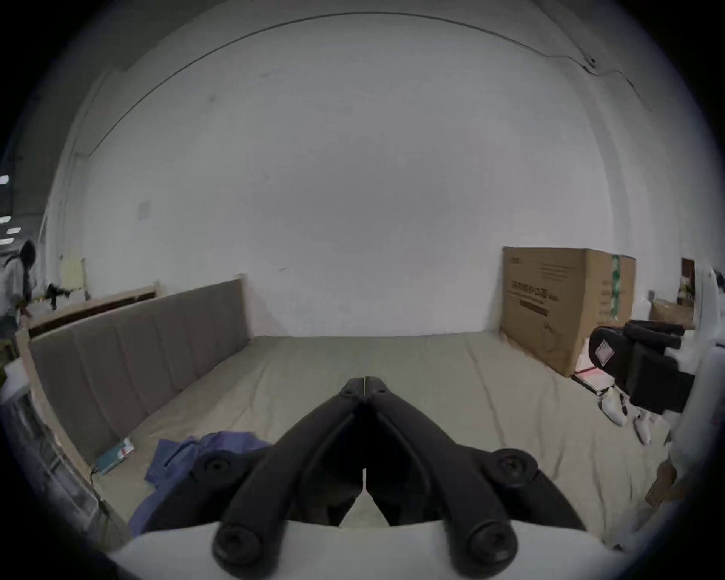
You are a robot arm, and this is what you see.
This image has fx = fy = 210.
Prompt: Give me the range from the camera to the spot at (387, 128).
Options: 172.7 centimetres | 95.4 centimetres | 29.1 centimetres | 52.6 centimetres
Response: 95.4 centimetres

Prompt: I'm trying to figure out if the spot at (249, 411) or the spot at (263, 188) is closer to the camera. Which?
Options: the spot at (263, 188) | the spot at (249, 411)
Response: the spot at (249, 411)

Prompt: The spot at (430, 317): more than 220 centimetres from the lens or not?
Options: No | Yes
Response: No

